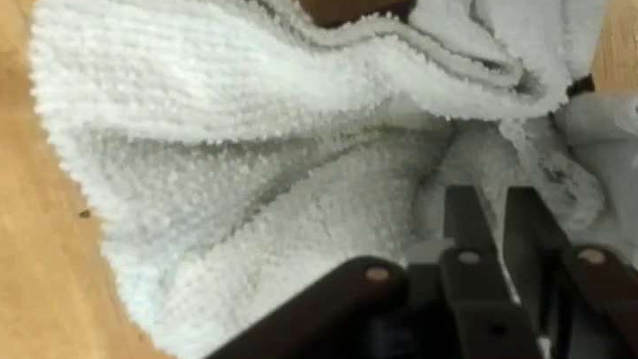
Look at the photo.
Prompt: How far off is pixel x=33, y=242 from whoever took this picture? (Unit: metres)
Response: 0.380 metres

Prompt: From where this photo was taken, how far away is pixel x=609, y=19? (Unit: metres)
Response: 0.304 metres

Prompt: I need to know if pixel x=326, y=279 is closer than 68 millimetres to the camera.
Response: No

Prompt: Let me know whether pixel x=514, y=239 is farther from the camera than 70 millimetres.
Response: Yes

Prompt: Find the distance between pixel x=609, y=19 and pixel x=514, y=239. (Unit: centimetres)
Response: 19.8 centimetres

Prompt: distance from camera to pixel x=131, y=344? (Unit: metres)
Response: 0.389 metres

